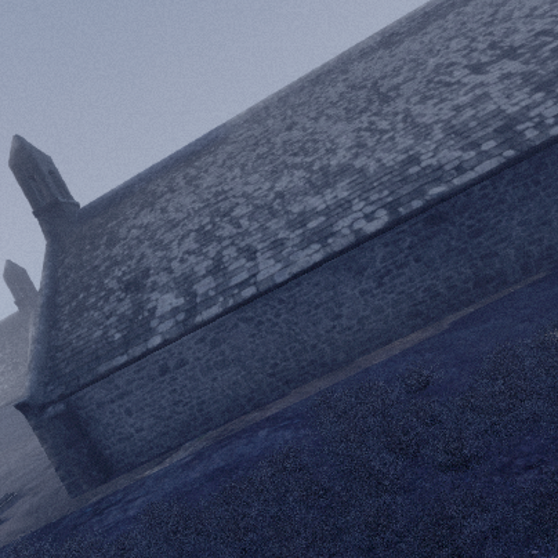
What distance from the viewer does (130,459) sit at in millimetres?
12558

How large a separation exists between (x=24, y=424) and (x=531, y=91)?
33.3m

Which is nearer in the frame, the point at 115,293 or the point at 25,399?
the point at 25,399

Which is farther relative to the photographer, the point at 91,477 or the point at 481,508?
the point at 91,477

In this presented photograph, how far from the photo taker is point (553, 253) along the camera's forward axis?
475 inches

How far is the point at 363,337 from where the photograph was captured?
12238 mm

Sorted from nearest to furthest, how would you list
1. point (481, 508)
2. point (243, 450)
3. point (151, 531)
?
point (481, 508), point (151, 531), point (243, 450)

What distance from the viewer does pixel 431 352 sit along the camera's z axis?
1036cm

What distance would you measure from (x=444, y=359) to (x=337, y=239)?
13.4ft

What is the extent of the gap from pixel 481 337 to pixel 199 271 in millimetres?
7603

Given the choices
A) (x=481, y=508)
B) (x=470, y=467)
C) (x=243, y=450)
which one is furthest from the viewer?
(x=243, y=450)

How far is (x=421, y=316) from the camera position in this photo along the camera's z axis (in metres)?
12.2

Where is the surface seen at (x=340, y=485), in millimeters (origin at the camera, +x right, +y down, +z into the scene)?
(882, 3093, 6716)

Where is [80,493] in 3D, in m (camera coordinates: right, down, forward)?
(-5.88, 6.36, 12.33)

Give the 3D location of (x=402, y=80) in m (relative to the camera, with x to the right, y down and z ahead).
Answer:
(3.99, -6.56, 15.43)

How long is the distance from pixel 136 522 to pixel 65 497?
533 centimetres

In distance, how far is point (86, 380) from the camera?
40.0 feet

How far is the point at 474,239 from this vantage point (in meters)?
12.0

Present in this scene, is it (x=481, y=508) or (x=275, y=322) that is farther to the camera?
(x=275, y=322)

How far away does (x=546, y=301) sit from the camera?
10.2 meters

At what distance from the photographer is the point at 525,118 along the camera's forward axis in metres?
12.3

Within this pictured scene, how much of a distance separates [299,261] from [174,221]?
5454mm

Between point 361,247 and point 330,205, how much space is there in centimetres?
173
